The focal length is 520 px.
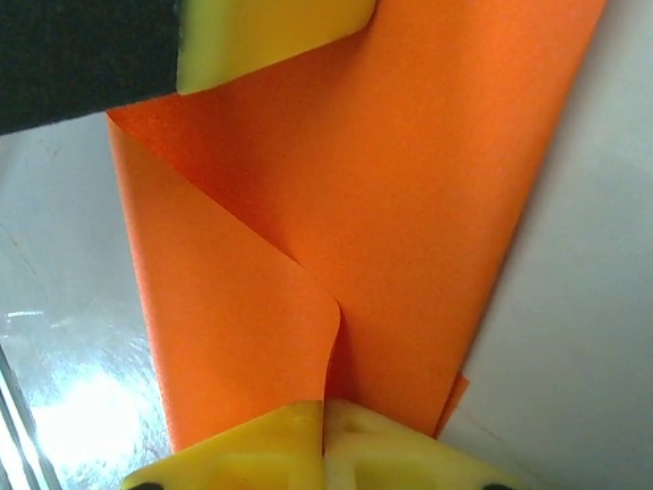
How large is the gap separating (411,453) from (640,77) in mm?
56

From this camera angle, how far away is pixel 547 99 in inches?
2.62

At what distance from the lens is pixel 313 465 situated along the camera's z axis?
0.224 ft

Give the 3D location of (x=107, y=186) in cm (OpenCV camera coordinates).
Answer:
(-6.6, -1.8, 15.6)

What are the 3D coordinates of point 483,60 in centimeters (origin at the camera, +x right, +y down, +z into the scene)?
(2.1, -2.5, 7.1)

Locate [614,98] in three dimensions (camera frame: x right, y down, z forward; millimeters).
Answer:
(35, -18, 64)

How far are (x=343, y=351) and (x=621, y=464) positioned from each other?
44 mm

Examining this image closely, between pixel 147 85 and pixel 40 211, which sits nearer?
pixel 147 85

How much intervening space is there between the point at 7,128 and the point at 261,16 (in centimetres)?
3.3

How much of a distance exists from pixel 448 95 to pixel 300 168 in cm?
3.1

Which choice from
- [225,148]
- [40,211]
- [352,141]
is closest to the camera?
[352,141]

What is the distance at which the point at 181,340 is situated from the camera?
0.122 m

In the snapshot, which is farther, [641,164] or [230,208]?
[230,208]

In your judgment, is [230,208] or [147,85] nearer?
[147,85]

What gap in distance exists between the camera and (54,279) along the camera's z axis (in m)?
0.188

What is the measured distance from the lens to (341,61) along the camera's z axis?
0.286 feet

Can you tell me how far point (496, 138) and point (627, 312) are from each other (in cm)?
2.8

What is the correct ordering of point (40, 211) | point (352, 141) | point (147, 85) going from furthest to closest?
point (40, 211) → point (352, 141) → point (147, 85)

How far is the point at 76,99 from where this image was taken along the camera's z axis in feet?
0.197

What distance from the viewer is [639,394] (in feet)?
0.209

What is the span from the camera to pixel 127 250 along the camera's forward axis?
149mm

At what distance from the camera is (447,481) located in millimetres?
66

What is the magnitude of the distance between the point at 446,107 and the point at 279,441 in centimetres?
5.4
